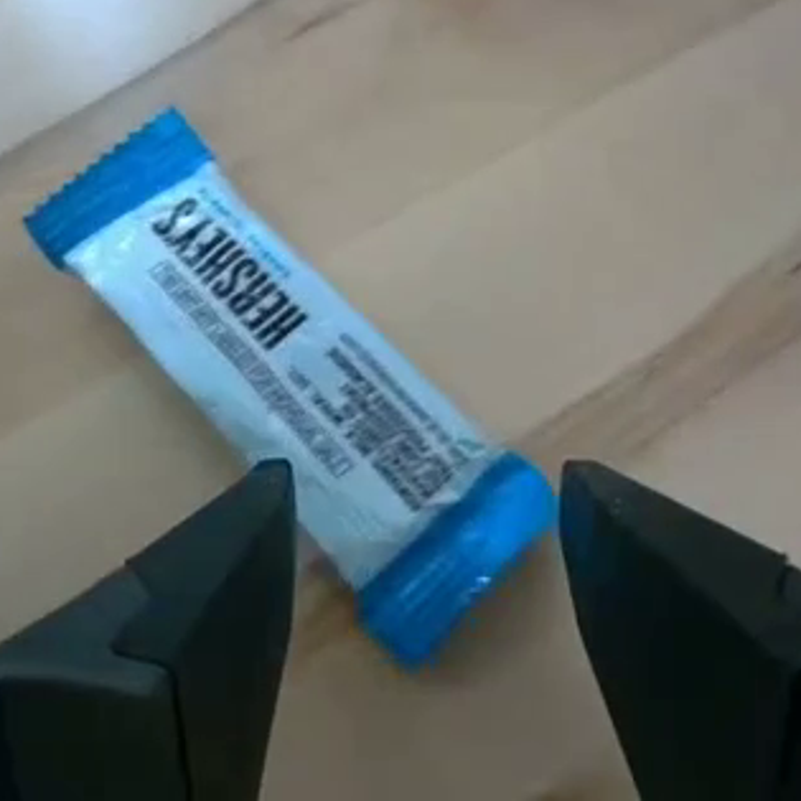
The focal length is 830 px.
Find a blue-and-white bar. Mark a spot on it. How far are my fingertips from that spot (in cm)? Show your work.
Where the fingertips would meet: at (432, 495), depth ≈ 11.0 cm
Blue-and-white bar: at (273, 357), depth ≈ 12.7 cm
Forward = object depth - fingertip depth = 12.7 - 11.0 = 1.7 cm
Right of the fingertips ≈ -2.3 cm
Down from the fingertips ≈ -1.8 cm
Straight-line distance = √(forward² + right² + down²) = √(1.7² + (-2.3)² + (-1.8)²) = 3.4 cm
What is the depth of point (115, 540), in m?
0.129
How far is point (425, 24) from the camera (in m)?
0.159
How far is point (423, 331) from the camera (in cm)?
13.8
